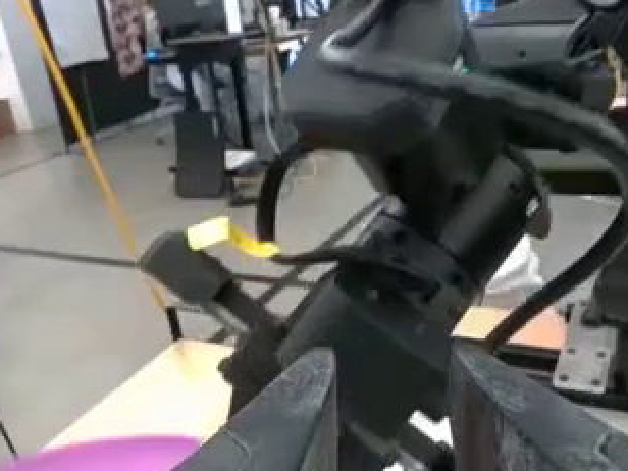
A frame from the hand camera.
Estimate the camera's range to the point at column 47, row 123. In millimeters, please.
5945
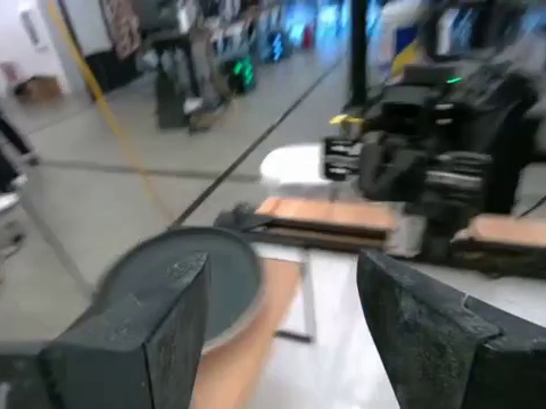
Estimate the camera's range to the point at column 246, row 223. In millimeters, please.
789
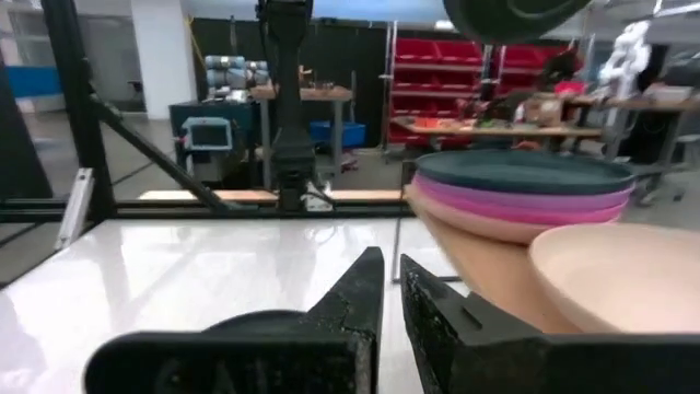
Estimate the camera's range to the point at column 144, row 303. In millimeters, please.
440
